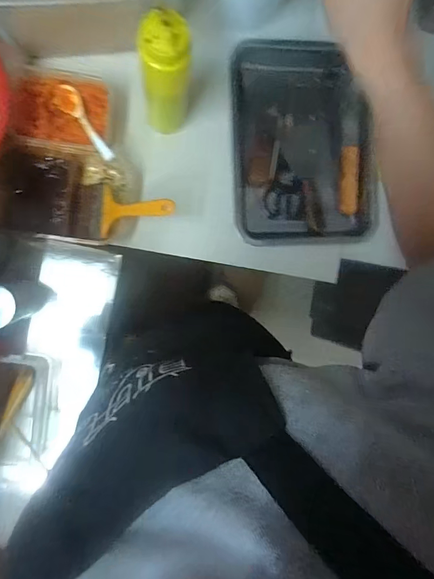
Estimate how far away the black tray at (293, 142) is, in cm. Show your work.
Edges: (301, 40), (301, 243)
Real span across the view ≈ 35.8 cm
Apparent span = 243 − 40 = 203 px
Focal length ≈ 370 px
Distance from the camera = focal length × real span ÷ apparent span = 370 × 35.8 ÷ 203 = 65.3 cm
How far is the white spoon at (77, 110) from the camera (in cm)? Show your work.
Edges: (58, 84), (107, 162)
Real span across the view ≈ 14.5 cm
Apparent span = √((107 − 58)² + (162 − 84)²) = 92 px
Distance from the camera = focal length × real span ÷ apparent span = 370 × 14.5 ÷ 92 = 58.3 cm
